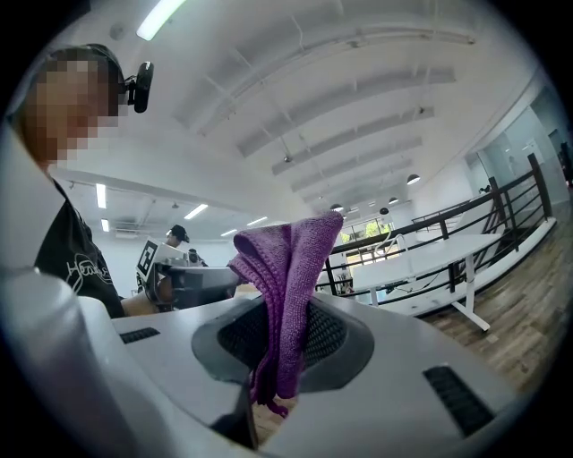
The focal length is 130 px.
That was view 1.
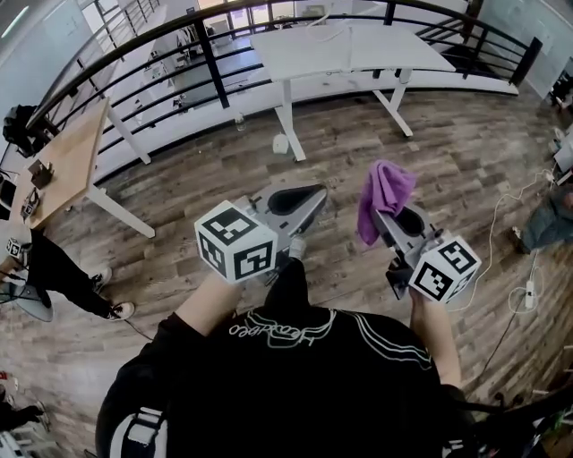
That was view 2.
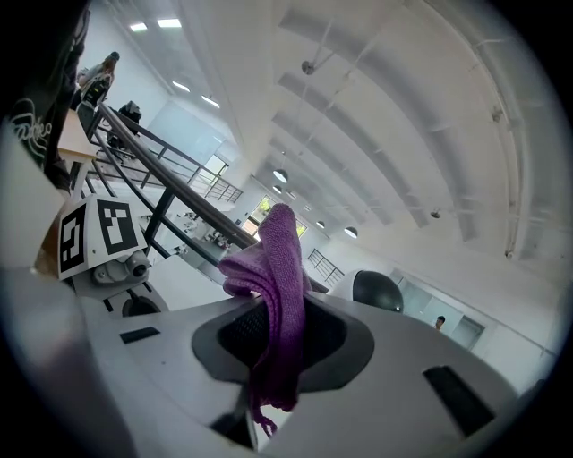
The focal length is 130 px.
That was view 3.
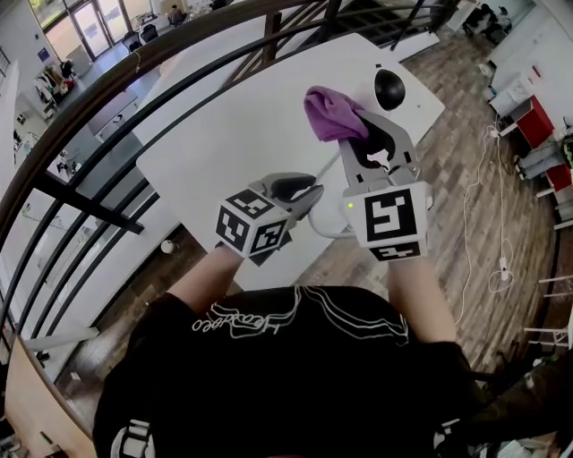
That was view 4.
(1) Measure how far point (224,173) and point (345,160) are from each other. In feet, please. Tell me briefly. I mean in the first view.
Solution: A straight line from point (224,173) to point (345,160) would be 14.9 ft long.
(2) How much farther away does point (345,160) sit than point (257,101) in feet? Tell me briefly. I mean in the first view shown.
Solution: Relative to point (257,101), point (345,160) is further back by 9.4 ft.
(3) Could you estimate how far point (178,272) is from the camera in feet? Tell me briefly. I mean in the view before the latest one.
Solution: In camera coordinates, point (178,272) has a depth of 1.6 ft.
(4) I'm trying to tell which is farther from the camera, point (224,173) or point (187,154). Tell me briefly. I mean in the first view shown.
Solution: Between point (224,173) and point (187,154), the object deeper in the scene is point (224,173).
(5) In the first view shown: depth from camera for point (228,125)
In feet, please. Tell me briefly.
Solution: Measured from the camera, point (228,125) is 7.5 ft away.
